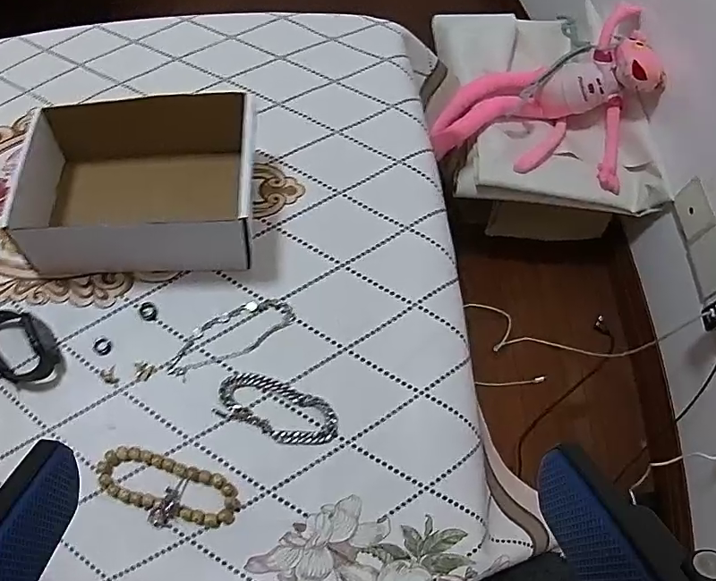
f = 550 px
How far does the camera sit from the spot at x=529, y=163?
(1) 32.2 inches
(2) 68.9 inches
(1)
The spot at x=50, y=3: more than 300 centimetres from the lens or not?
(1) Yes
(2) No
(2)
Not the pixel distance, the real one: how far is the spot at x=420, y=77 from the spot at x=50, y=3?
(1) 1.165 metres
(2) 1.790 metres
(1)
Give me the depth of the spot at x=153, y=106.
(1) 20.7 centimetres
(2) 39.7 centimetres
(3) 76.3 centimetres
(2)
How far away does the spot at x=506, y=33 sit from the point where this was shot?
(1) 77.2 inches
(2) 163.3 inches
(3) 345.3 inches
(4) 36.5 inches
(4)
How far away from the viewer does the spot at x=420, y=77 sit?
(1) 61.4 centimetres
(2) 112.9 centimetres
(1)
